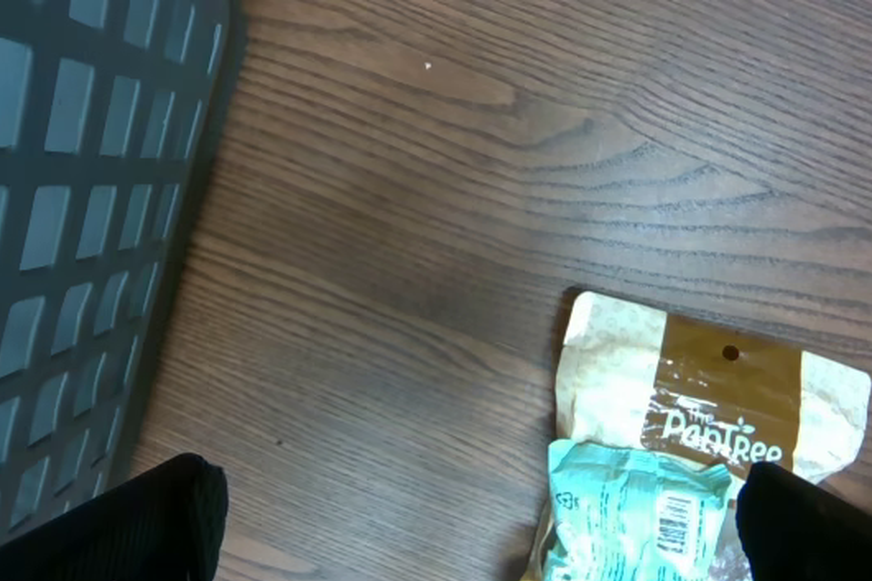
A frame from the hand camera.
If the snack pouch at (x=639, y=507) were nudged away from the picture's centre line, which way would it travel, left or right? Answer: Right.
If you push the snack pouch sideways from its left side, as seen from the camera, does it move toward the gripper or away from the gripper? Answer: Away from the gripper.
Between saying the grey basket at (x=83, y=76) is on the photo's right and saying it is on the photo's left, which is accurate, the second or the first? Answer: The second.
